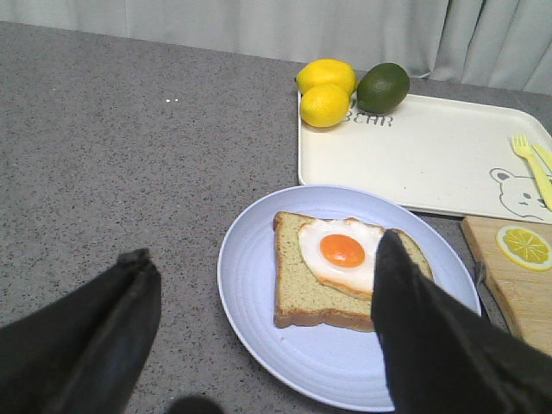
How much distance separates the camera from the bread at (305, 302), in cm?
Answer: 34.5 centimetres
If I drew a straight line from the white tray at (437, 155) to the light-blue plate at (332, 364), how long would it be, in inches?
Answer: 13.6 inches
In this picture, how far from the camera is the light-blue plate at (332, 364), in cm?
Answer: 33.3 centimetres
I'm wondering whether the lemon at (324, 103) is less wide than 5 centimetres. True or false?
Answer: false
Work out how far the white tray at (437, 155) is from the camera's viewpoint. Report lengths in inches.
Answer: 22.5 inches
